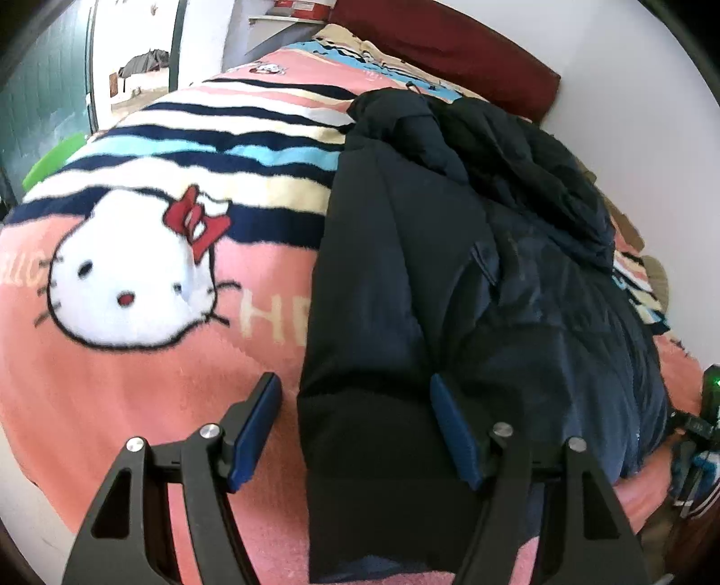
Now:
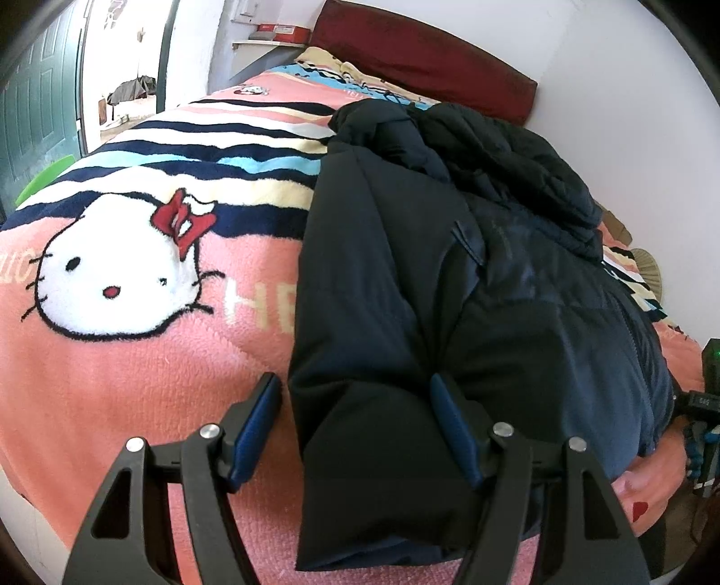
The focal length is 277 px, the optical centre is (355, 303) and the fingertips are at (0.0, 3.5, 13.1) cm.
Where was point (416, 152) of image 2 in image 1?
[436, 152]
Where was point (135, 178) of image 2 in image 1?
[146, 171]
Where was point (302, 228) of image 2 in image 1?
[318, 236]
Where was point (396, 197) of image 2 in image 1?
[413, 207]
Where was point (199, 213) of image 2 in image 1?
[213, 214]
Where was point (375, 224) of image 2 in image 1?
[391, 235]
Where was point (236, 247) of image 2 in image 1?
[251, 255]
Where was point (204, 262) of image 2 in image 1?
[219, 270]
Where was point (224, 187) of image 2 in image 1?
[239, 185]
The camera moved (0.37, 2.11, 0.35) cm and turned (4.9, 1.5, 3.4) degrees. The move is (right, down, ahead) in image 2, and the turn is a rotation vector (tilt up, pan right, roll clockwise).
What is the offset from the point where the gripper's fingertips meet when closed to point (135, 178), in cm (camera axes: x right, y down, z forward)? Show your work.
Same point in image 1: (146, 171)
Lens distortion: too large to triangulate
Depth by eye ~ 16.2 cm
Right of the camera ~ -18.8 cm
Down from the camera ~ -10.6 cm
Offset = (right, down, depth) - fingertips = (-18.8, -10.6, 16.2) - (0.0, 3.5, 13.1) = (-18.8, -14.1, 3.1) cm
Would the fingertips close on that exact spot? no
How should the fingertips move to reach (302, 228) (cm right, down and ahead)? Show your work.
Same point in image 1: (318, 236)
Lens distortion: small
Corrected for the turn = (318, 236) rotated by (-4.9, -1.5, -3.4) degrees = (308, 263)
Parallax in y = 263 - 228 = 35 px
Pixels from centre = 263 - 303 = -40 px
Depth = (focal length * move down - pixels from centre * move ahead) / parallax = (277 * 2.11 - (-40) * 0.35) / 35 = (584.47 - (-14)) / 35 = 598.47 / 35 = 17.1 cm
Right of the camera ~ -3.4 cm
Down from the camera ~ -4.8 cm
Offset = (right, down, depth) - fingertips = (-3.4, -4.8, 17.1) - (0.0, 3.5, 13.1) = (-3.4, -8.3, 4.0) cm
Would the fingertips close on that exact spot? no
